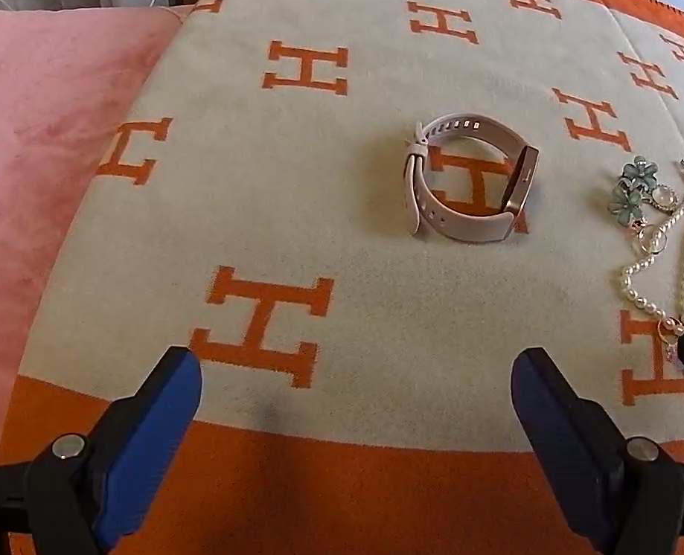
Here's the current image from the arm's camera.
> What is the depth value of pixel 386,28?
roughly 25.8 cm
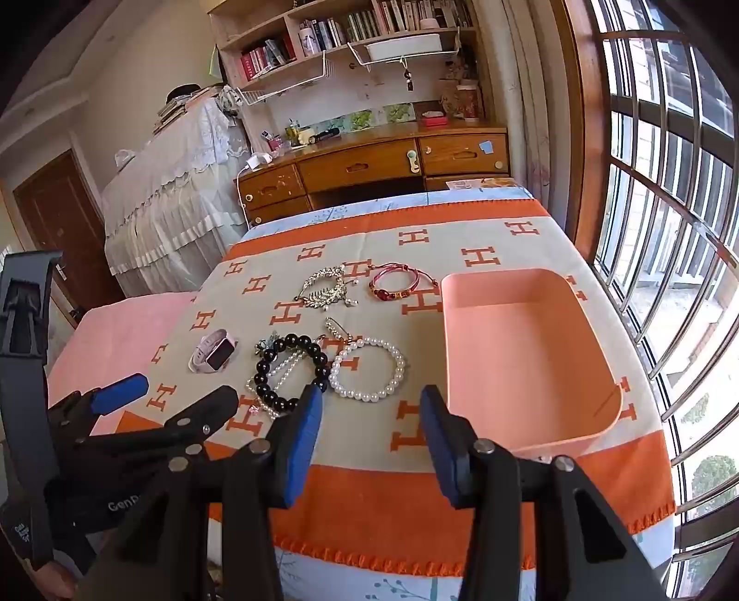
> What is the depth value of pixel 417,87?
roughly 106.9 cm
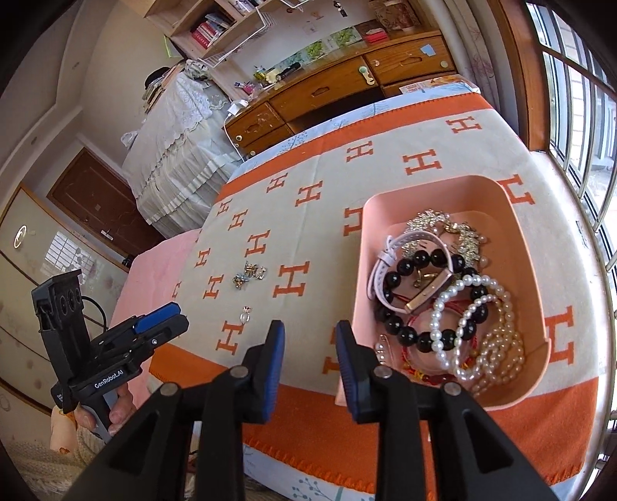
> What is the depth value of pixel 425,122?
roughly 28.6 cm
